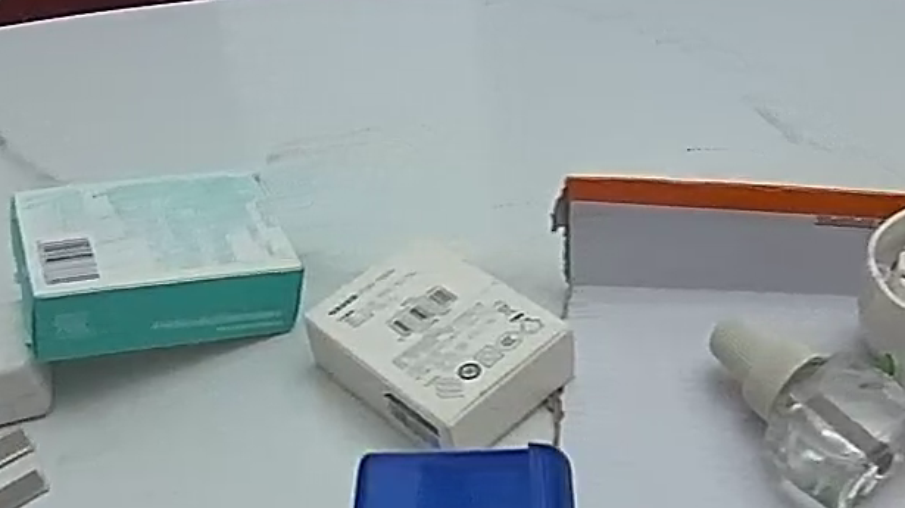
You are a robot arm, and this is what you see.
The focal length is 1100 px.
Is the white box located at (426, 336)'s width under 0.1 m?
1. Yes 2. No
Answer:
1
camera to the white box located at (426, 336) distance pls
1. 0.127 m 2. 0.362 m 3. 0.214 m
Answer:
2
